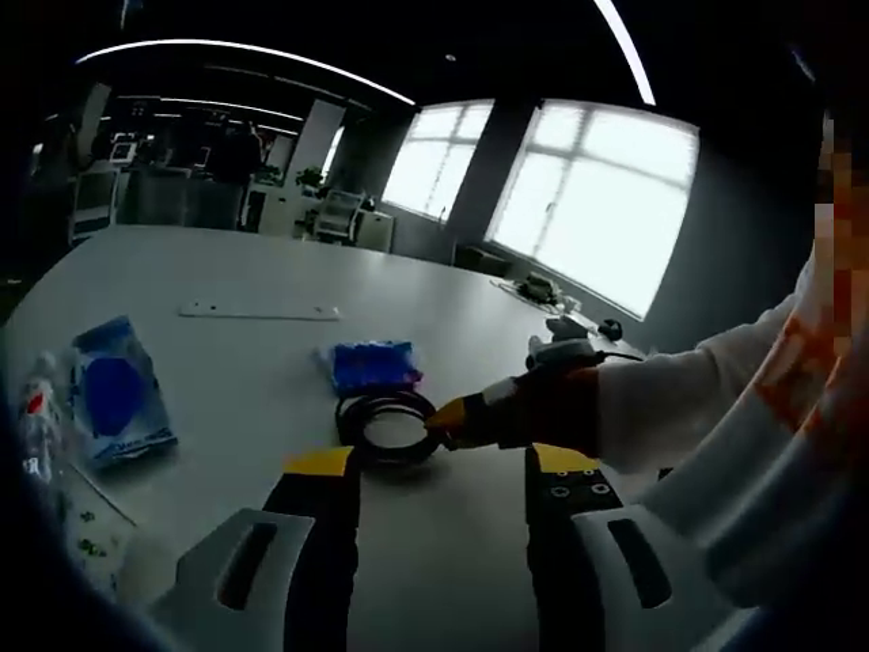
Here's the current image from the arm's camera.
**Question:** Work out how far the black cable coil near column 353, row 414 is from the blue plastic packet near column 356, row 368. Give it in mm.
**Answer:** 83

